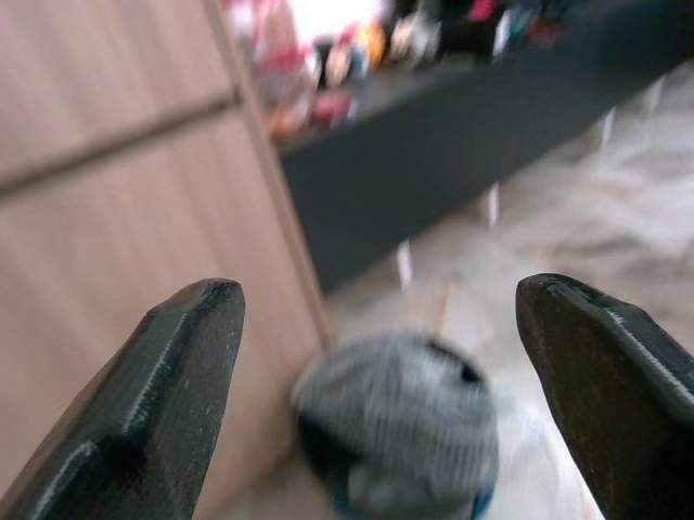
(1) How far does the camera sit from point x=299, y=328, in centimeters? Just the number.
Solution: 74.0
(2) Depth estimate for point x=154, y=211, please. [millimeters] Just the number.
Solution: 523
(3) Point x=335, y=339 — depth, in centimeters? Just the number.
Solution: 80.7
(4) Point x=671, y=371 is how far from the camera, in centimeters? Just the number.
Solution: 6.0
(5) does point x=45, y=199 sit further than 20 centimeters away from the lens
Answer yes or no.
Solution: yes
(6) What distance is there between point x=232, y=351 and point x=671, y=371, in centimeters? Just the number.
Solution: 8.1
